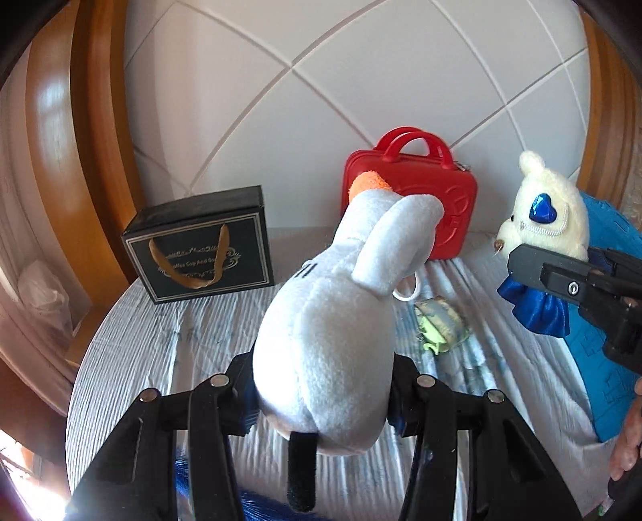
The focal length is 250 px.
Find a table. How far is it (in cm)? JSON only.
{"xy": [133, 353], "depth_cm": 34.9}
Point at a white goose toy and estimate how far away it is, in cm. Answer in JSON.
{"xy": [333, 321], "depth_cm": 6.7}
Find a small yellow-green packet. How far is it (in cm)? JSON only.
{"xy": [439, 325], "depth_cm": 34.9}
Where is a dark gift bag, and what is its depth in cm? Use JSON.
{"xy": [201, 245], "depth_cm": 39.2}
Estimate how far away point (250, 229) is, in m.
0.402
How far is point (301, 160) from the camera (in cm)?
56.2
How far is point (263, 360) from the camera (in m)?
0.069
